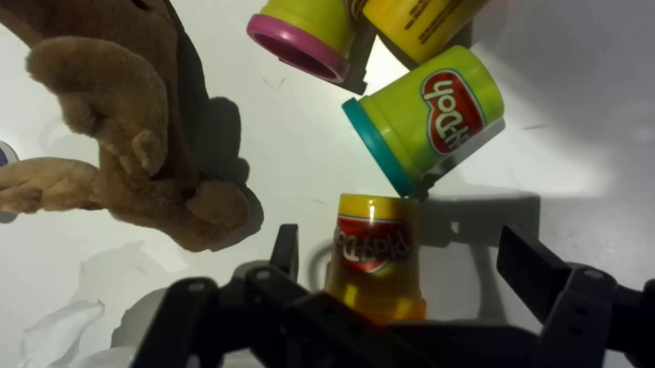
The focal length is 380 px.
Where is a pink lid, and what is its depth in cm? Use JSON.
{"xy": [283, 35], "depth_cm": 15.6}
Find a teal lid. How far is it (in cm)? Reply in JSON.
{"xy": [362, 124], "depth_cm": 15.1}
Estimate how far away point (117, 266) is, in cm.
25.8
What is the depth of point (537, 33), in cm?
17.1
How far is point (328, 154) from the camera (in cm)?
20.6
